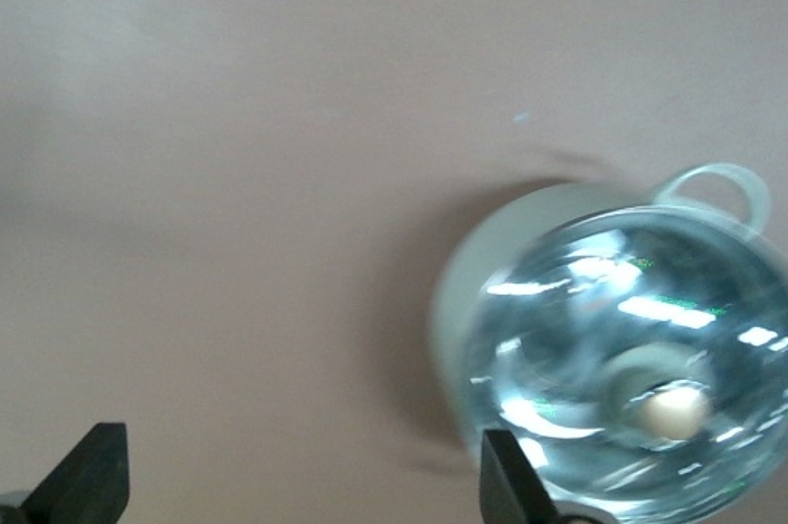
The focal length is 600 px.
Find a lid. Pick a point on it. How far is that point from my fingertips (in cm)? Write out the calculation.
Where the fingertips would meet: at (305, 460), depth ≈ 16.4 cm
Lid: at (642, 349), depth ≈ 43.2 cm
Forward = object depth − fingertip depth = 43.2 − 16.4 = 26.8 cm
Right of the fingertips ≈ 22.7 cm
Down from the fingertips ≈ 2.2 cm
Distance = √(forward² + right² + down²) = √(26.8² + 22.7² + 2.2²) = 35.2 cm
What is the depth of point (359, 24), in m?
0.50
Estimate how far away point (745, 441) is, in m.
0.43
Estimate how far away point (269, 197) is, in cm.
53.2
